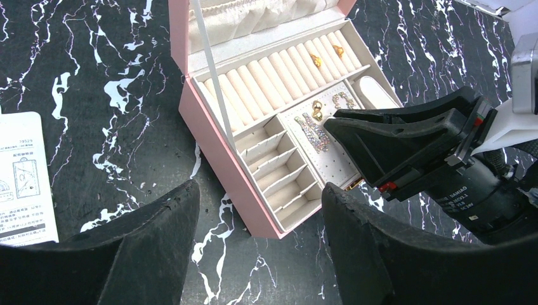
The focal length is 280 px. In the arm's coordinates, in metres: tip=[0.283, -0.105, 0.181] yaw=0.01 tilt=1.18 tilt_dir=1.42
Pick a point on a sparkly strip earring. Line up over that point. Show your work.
Sparkly strip earring: pixel (314, 141)
Going straight down, the gripper lands at: (202, 209)
Gap right in the image ~ 0.098 m
Gap up in the image ~ 0.067 m
Image right, in the arm's axes = (cos(yaw), sin(yaw)) = (cos(0.01), sin(0.01)) = (1.000, 0.010)
Image up, in the arm's axes = (-sin(yaw), cos(yaw)) = (-0.010, 1.000)
Move = gap right * image right + gap up * image up = 0.098 * (1.000, 0.010) + 0.067 * (-0.010, 1.000) = (0.097, 0.068) m
Target = tip + move = (0.283, -0.105) + (0.097, 0.068) = (0.380, -0.037) m
Distance to move = sqrt(0.097**2 + 0.068**2) = 0.118 m
Lined up already (within 0.02 m)? 0.118 >= 0.02, so no
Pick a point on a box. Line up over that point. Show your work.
Box: pixel (294, 58)
Going straight down, the gripper lands at: (202, 209)
Gap right in the image ~ 0.081 m
Gap up in the image ~ 0.168 m
Image right, in the arm's axes = (cos(yaw), sin(yaw)) = (cos(0.01), sin(0.01)) = (1.000, 0.010)
Image up, in the arm's axes = (-sin(yaw), cos(yaw)) = (-0.010, 1.000)
Move = gap right * image right + gap up * image up = 0.081 * (1.000, 0.010) + 0.168 * (-0.010, 1.000) = (0.079, 0.169) m
Target = tip + move = (0.283, -0.105) + (0.079, 0.169) = (0.362, 0.064) m
Distance to move = sqrt(0.079**2 + 0.169**2) = 0.187 m
Lined up already (within 0.02 m)? 0.187 >= 0.02, so no
